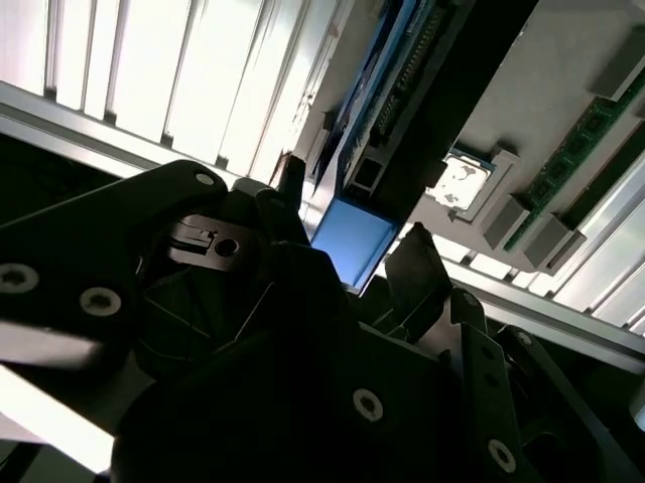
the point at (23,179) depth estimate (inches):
47.0
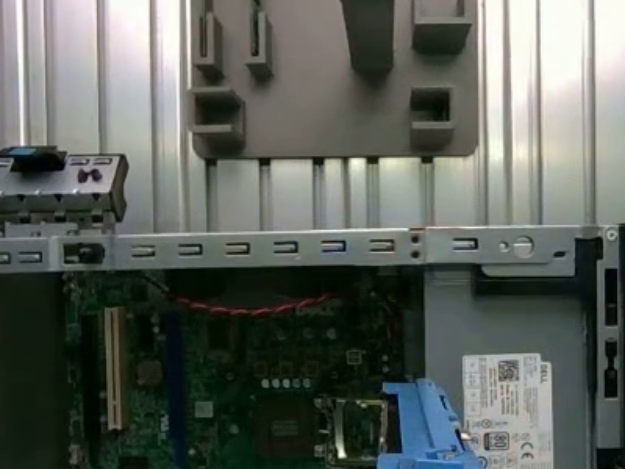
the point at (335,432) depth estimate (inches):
16.9
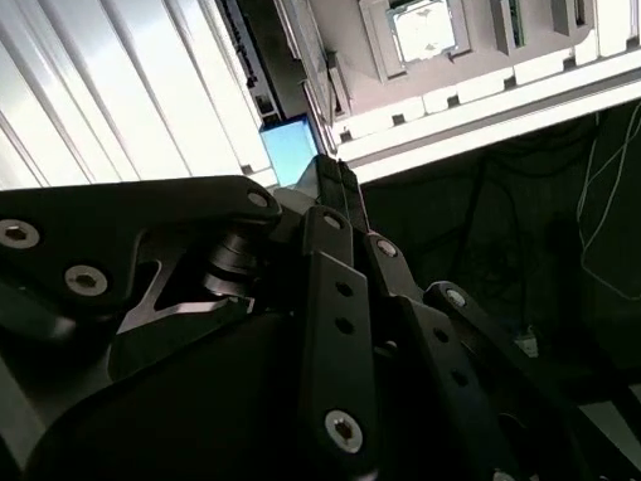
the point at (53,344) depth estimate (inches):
2.8
